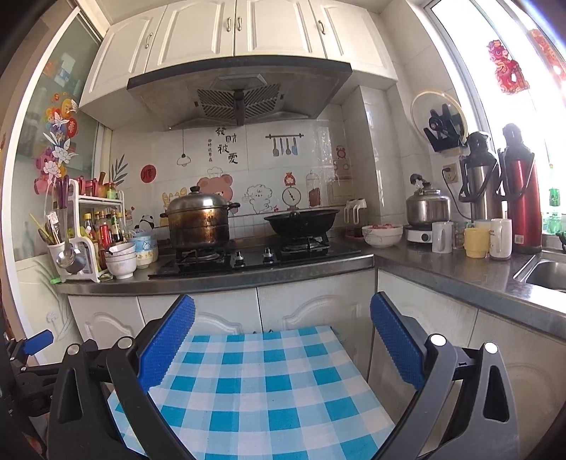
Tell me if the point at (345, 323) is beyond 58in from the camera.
no
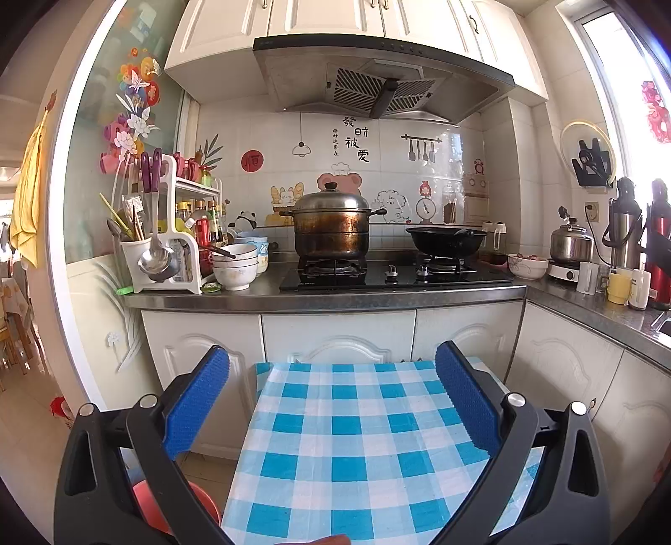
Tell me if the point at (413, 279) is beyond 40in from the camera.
no
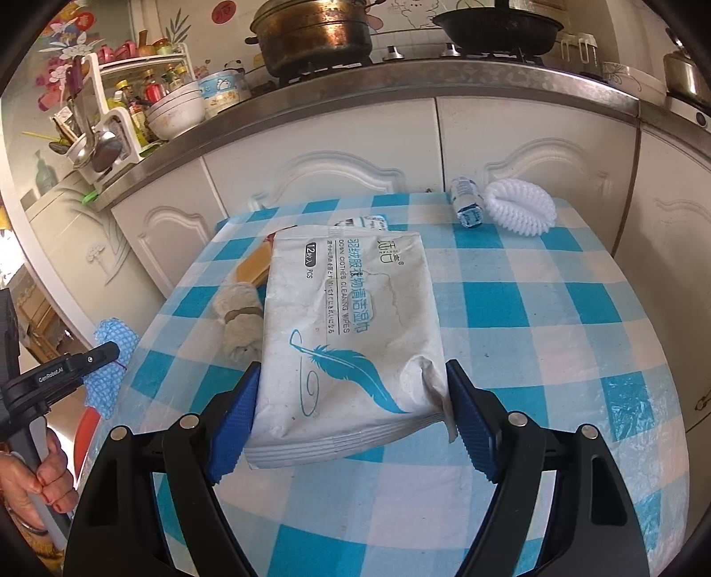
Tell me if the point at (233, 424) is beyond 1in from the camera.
yes
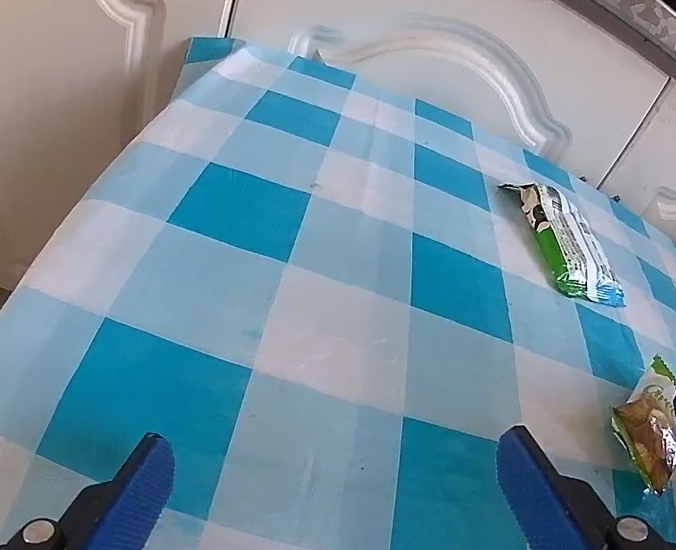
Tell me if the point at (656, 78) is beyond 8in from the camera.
yes
